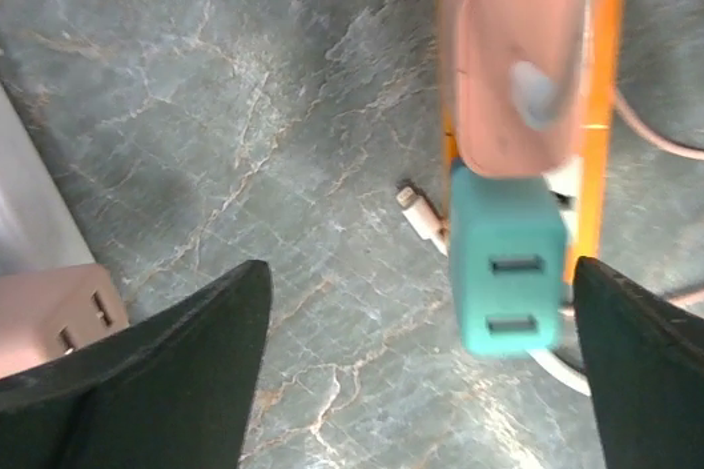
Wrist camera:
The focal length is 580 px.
I need to center on the teal plug near column 507, row 225. Shift left or right? Answer in a sentence.
For the teal plug near column 507, row 225, it's right.

